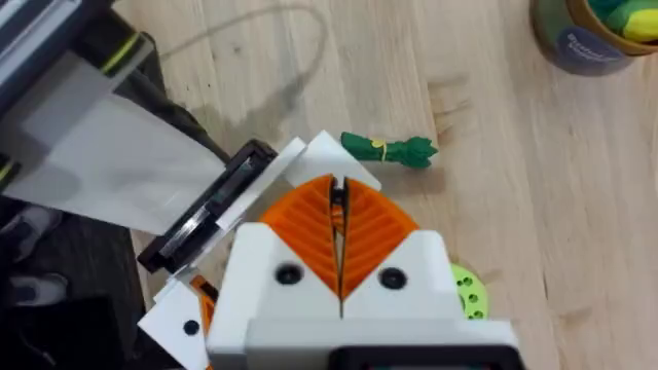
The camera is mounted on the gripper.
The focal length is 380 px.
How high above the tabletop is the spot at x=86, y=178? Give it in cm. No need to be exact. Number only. 26
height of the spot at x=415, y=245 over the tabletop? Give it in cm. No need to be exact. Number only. 30
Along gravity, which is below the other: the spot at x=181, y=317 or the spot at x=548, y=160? spot at x=548, y=160
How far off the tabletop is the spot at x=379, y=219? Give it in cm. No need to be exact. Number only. 28
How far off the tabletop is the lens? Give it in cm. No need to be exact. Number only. 43
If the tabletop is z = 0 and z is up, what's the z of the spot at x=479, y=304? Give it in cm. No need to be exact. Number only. 2
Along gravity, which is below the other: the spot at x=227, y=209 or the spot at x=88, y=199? spot at x=227, y=209
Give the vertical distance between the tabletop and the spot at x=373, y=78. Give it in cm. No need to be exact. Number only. 0
